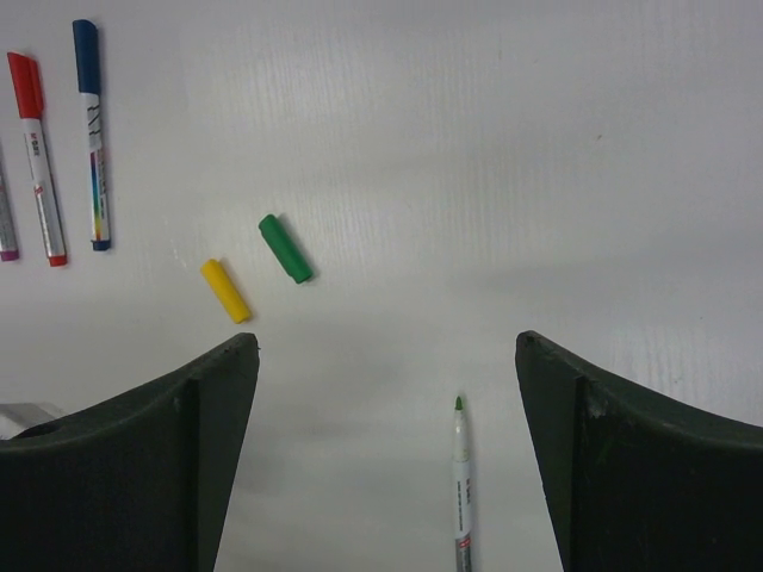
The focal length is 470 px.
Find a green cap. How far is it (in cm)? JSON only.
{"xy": [277, 237], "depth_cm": 26.6}
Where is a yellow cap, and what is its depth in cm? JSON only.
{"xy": [212, 271], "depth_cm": 28.4}
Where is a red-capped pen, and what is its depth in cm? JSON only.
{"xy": [25, 72], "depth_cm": 30.3}
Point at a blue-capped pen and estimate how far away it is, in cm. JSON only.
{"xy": [86, 32], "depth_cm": 28.3}
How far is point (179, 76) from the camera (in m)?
0.277
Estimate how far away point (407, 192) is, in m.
0.247
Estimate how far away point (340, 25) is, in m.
0.242
